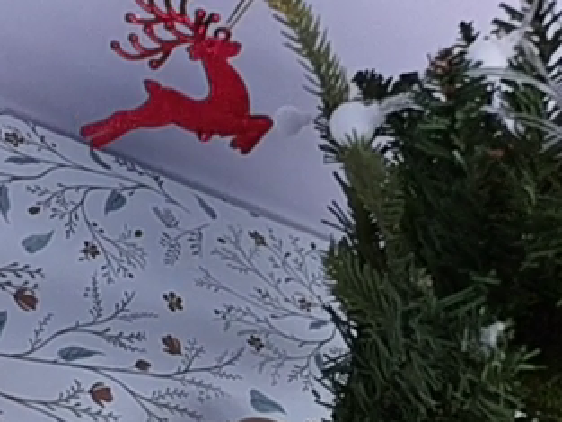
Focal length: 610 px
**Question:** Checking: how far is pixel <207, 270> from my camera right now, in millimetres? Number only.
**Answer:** 489

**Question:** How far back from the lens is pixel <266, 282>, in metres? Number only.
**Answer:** 0.527

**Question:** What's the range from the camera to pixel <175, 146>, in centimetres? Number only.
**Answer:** 54.2

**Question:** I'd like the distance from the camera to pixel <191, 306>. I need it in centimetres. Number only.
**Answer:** 44.7

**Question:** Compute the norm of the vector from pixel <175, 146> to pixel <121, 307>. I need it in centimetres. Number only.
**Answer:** 18.9

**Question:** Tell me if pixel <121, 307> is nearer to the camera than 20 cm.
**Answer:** no

